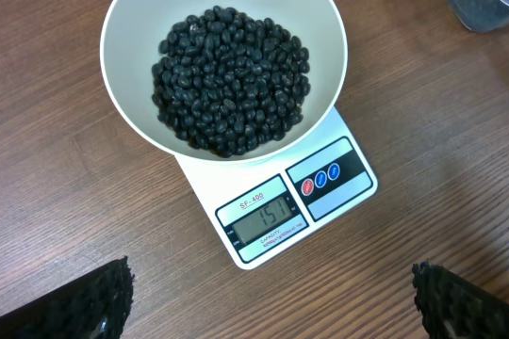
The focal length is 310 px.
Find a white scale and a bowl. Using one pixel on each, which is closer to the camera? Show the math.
White scale: at (270, 201), depth ~ 27.6 cm
Bowl: at (140, 20), depth ~ 23.1 cm
Compare the depths: 23.1 < 27.6
Closer to the camera: bowl
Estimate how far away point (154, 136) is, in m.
0.210
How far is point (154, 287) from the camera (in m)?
0.275
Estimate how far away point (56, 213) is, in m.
0.279
